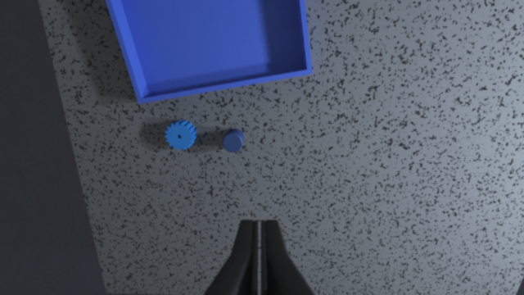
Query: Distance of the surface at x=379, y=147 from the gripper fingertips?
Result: 37.2 centimetres.
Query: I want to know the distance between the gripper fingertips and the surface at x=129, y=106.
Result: 38.1 centimetres.
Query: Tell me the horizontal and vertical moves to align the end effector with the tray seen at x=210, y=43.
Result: 7.2 centimetres left, 10.4 centimetres up.
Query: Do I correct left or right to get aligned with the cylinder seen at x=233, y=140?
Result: Left.
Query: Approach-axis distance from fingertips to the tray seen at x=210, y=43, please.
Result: 31.0 centimetres.
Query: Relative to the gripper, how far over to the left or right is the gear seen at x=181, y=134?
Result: 12.2 centimetres left.
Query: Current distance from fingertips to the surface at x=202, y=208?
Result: 37.9 centimetres.
